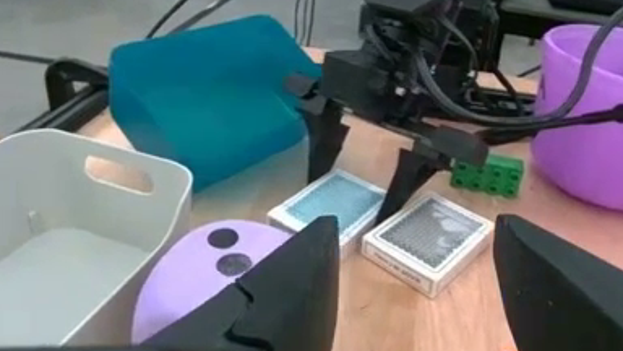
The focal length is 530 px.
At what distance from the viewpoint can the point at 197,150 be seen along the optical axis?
0.423 m

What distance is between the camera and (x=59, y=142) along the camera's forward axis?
1.242ft

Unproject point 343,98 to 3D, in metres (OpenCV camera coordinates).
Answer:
(0.024, -0.057, 0.385)

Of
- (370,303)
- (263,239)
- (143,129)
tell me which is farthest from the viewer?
(143,129)

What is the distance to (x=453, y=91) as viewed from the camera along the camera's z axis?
60.6 centimetres

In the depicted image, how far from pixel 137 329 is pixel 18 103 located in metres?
2.496

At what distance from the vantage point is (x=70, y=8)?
3.570 metres

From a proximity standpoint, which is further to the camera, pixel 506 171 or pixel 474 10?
pixel 474 10

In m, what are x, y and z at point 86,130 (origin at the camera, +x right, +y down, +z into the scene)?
(-0.221, -0.045, 0.542)

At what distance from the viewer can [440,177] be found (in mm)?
502

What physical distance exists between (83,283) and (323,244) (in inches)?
12.66

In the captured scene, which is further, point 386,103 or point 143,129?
point 143,129

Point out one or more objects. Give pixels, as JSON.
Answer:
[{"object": "green block", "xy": [492, 174]}]

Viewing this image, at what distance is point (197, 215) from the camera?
0.442m

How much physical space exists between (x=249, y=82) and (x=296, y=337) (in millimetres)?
471

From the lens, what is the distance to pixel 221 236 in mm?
296

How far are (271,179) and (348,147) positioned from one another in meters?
0.097

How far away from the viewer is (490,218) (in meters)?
0.449
